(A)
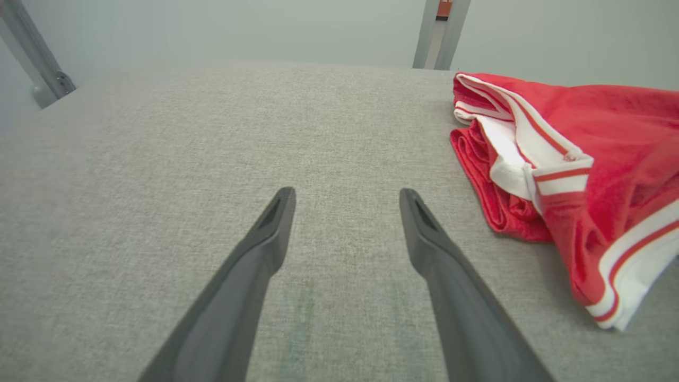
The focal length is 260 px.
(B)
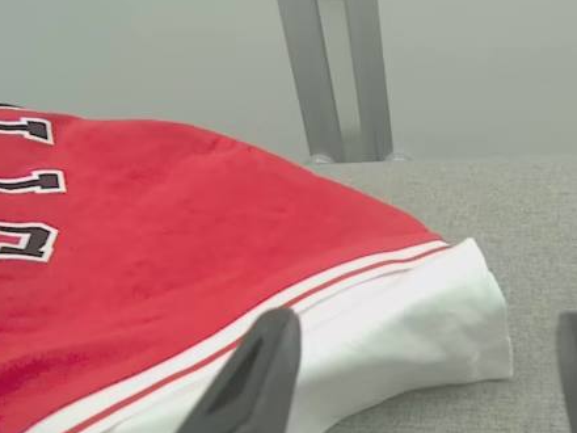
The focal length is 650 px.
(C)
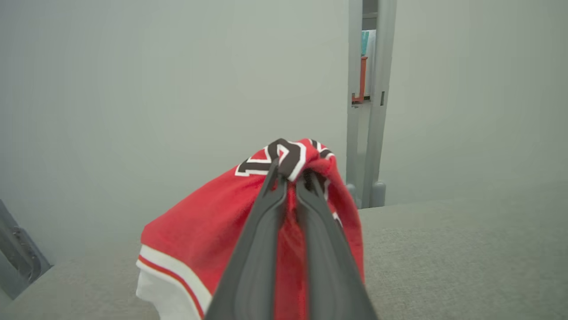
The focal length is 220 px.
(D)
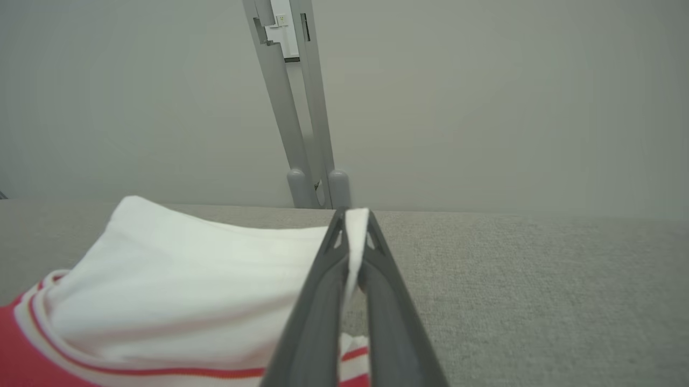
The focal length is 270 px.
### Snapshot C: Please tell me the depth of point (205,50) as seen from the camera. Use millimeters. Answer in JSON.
{"estimate_mm": 457}

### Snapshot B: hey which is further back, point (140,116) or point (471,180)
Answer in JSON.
{"estimate": "point (140,116)"}

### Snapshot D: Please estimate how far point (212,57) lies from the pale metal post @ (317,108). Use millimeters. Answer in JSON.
{"estimate_mm": 188}

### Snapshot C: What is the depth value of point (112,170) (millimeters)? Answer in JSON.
{"estimate_mm": 550}

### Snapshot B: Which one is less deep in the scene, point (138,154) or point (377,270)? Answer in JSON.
{"estimate": "point (377,270)"}

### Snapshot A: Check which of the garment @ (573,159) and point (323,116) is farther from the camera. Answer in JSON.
{"estimate": "point (323,116)"}

